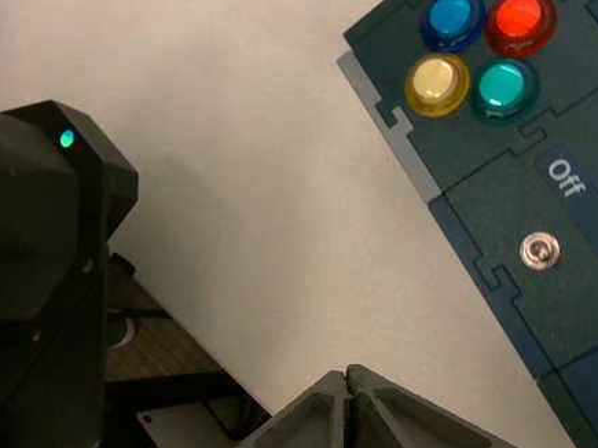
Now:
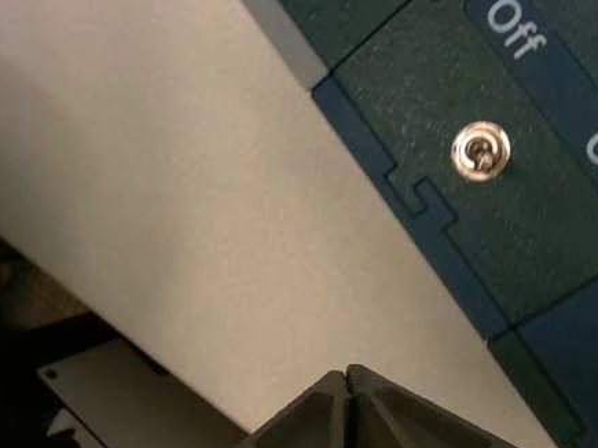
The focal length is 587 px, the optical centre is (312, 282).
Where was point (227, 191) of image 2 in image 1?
[340, 274]
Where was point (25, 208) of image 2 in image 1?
[176, 272]
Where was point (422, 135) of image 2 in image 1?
[501, 237]
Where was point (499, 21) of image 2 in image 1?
[556, 173]
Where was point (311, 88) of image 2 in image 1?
[428, 202]
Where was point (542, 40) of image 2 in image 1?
[582, 186]
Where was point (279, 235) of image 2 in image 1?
[377, 310]
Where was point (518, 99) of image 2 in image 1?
[566, 220]
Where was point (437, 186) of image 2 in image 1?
[509, 271]
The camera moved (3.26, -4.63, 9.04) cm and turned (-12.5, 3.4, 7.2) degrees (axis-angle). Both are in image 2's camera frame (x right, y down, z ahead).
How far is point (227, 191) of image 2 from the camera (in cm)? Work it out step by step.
Same point in image 1: (340, 274)
Lens distortion: small
Without the rotation = (340, 274) rotated by (12.5, -3.4, -7.2) degrees = (296, 142)
Disparity in x = 296 - 227 = 69 px
Pixels from centre = 296 - 312 = -16 px
Depth = (focal length * move right - pixels from centre * move ahead) / disparity = (587 * 3.26 - (-16) * 9.04) / 69 = (1913.62 - (-144.64)) / 69 = 2058.26 / 69 = 29.8 cm
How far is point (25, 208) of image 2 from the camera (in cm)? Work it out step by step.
Same point in image 1: (176, 272)
Lens distortion: small
Without the rotation = (176, 272) rotated by (12.5, -3.4, -7.2) degrees = (126, 161)
Disparity in x = 126 - 25 = 101 px
Pixels from centre = 126 - 312 = -186 px
Depth = (focal length * move right - pixels from centre * move ahead) / disparity = (587 * 3.26 - (-186) * 9.04) / 101 = (1913.62 - (-1681.44)) / 101 = 3595.06 / 101 = 35.6 cm
